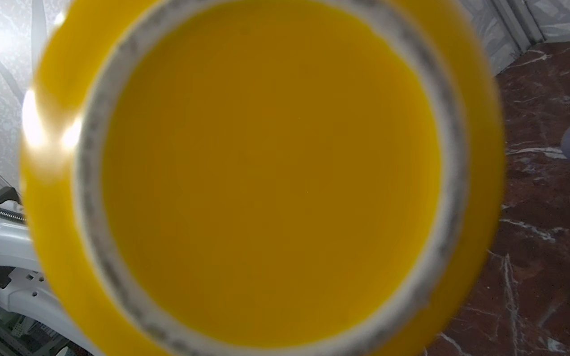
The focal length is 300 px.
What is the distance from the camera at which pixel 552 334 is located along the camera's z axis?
319mm

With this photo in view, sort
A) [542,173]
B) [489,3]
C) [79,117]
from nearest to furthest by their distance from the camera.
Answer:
[79,117], [542,173], [489,3]

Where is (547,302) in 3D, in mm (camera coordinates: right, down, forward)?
(227, 101, 337)

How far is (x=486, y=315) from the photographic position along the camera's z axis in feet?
1.167

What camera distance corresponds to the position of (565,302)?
329mm

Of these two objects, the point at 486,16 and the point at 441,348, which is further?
the point at 486,16

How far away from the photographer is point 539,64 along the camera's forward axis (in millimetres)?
576

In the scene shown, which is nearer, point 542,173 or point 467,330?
point 467,330

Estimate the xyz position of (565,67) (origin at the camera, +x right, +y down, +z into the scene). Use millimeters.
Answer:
(405, -159, 536)

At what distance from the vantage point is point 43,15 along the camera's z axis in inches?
19.50

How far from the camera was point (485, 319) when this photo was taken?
13.94 inches

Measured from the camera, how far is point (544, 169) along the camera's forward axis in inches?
17.07

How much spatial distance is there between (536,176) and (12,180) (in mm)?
931

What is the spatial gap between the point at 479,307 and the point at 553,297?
56 millimetres

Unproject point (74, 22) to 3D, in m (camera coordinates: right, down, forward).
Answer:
(-0.036, -0.025, 0.044)

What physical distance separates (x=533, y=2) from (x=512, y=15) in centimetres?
2.9

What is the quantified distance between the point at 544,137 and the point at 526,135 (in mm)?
24

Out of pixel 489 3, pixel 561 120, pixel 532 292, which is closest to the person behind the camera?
pixel 532 292

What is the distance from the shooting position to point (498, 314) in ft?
1.149

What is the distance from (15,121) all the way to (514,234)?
2.822 feet

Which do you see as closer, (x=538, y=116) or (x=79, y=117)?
(x=79, y=117)

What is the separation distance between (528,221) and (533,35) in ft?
1.394

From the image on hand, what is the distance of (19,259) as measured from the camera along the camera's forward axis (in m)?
0.285
